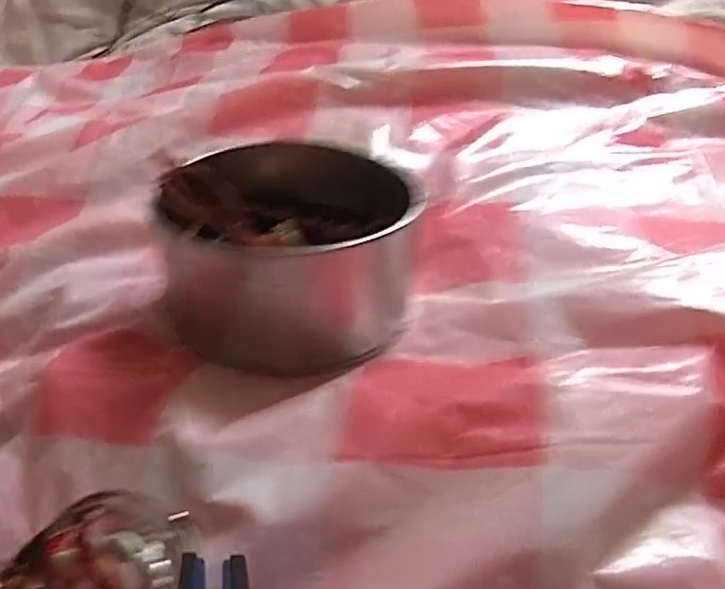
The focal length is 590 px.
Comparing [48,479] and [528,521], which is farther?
[48,479]

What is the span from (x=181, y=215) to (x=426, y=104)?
194 millimetres

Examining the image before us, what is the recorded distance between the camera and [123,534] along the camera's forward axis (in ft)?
0.453

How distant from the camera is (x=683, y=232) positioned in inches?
9.30

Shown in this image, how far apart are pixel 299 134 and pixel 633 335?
21.7cm

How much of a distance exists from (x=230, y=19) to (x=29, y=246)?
1.432 feet

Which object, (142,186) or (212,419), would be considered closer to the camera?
(212,419)

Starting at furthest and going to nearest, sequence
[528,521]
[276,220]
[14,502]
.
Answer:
[276,220] → [14,502] → [528,521]

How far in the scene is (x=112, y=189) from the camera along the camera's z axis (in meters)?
0.295

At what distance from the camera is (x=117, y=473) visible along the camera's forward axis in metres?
0.157

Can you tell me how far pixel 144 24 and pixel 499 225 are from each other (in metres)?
0.597

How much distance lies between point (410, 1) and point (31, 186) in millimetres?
347

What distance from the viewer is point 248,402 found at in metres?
0.175

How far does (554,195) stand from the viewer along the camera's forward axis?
26.9 cm

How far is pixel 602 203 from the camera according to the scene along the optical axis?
26.1cm

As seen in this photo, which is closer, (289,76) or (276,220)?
(276,220)

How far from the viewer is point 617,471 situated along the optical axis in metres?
0.137

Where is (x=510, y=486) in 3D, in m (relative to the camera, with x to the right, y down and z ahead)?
(0.039, 0.046, 0.139)

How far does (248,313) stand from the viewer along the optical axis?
0.615 feet

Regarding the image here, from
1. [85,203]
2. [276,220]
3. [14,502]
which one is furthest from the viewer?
[85,203]

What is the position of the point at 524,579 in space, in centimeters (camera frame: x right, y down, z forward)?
(4.2, 6.4, 12.4)

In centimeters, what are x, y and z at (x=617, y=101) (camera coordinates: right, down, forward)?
(17.5, -13.6, 35.4)

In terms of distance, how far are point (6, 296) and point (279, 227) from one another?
0.430ft
